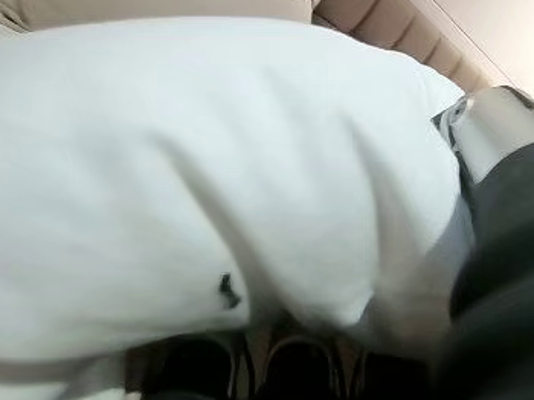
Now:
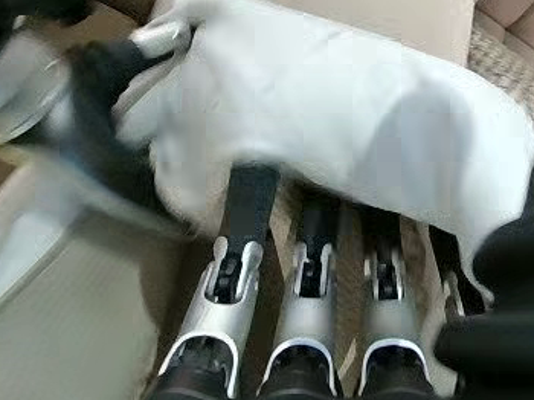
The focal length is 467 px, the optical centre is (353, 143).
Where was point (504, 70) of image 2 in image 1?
hidden
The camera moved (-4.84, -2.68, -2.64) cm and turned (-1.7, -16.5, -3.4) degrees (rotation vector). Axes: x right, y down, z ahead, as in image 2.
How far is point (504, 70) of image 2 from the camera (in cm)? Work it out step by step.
Same point in image 1: hidden, so can't triangulate
Estimated depth ≈ 127.3 cm
